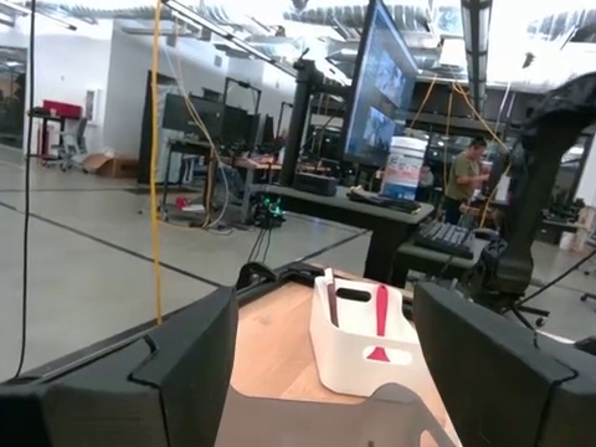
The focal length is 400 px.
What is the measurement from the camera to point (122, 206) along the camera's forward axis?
189.63 inches

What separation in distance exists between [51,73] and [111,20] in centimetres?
115.8

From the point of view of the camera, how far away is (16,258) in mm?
2747

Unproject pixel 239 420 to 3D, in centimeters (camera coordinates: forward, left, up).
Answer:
(33.9, 5.1, -16.8)

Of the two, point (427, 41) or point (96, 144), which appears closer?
point (427, 41)

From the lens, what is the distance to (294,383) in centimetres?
47.4

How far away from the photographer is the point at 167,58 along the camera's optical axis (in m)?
5.409

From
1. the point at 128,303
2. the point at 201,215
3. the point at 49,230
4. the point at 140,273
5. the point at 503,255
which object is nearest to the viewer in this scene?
the point at 503,255

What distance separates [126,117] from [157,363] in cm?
659.9

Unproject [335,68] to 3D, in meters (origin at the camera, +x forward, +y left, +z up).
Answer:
(5.154, -0.479, 1.970)

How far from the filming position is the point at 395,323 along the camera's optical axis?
597 mm

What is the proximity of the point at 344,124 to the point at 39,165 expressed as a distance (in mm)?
6343

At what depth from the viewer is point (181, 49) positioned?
5.445 metres

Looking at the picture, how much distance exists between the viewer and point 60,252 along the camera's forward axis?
3.034 metres

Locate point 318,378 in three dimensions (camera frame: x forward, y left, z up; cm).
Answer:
(49.3, -2.5, -19.1)

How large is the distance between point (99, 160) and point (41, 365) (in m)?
4.852

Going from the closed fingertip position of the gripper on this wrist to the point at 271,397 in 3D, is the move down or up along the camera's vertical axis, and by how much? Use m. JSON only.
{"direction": "down", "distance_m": 0.129}

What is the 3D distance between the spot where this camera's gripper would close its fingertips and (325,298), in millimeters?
455

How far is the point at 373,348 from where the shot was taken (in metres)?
0.452

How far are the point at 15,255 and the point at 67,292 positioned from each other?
0.739 m

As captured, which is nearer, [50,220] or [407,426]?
[407,426]

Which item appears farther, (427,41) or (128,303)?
(427,41)

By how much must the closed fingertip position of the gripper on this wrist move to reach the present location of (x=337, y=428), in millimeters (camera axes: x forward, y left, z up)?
(244, -28, -162)

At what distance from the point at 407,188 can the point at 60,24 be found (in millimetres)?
6253

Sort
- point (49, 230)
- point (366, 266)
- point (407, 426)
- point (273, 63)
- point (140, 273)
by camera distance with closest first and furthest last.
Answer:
point (407, 426) < point (366, 266) < point (140, 273) < point (49, 230) < point (273, 63)

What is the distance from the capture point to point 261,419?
13.46 inches

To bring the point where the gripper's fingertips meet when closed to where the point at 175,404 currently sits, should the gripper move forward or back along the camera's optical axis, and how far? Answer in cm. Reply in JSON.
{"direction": "back", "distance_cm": 4.6}
